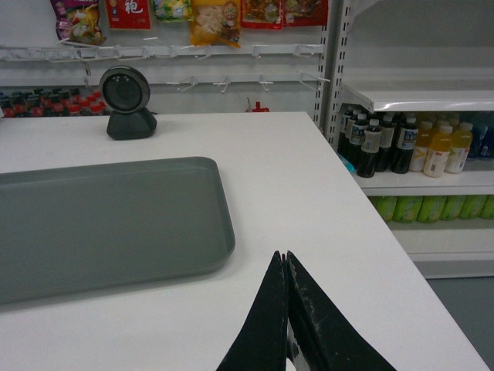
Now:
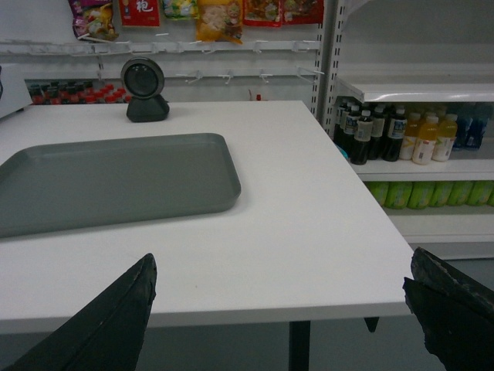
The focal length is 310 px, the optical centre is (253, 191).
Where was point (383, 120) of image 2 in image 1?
[392, 129]
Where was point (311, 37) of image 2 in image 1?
[314, 40]
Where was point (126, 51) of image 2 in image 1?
[115, 56]
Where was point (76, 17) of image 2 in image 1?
[59, 19]
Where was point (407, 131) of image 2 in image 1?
[419, 141]
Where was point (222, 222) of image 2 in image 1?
[210, 291]
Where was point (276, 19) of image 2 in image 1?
[277, 21]
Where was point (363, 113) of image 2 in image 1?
[371, 122]
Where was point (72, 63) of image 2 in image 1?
[56, 69]
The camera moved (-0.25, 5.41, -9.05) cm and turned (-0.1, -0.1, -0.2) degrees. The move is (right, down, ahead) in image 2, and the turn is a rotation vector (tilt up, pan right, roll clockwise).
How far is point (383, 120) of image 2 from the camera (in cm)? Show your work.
Match in image 1: (392, 129)
Lens distortion: small
With the camera's turn undone = (392, 129) rotated by (0.1, 0.1, 0.2) degrees = (393, 129)
Disparity in x = 393 - 383 = 10 px
Pixels from centre = 393 - 253 = 140 px
Depth = (focal length * move right - pixels from centre * move ahead) / disparity = (310 * (-0.25) - 140 * (-9.05)) / 10 = (-77.5 - (-1267)) / 10 = 1189.5 / 10 = 119.0 cm
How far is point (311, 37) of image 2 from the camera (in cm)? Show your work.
Match in image 1: (314, 40)
Lens distortion: small
With the camera's turn undone = (314, 40) rotated by (0.1, 0.1, 0.2) degrees = (315, 39)
Disparity in x = 315 - 311 = 4 px, too small to triangulate
Estimated depth ~ 126.3 cm
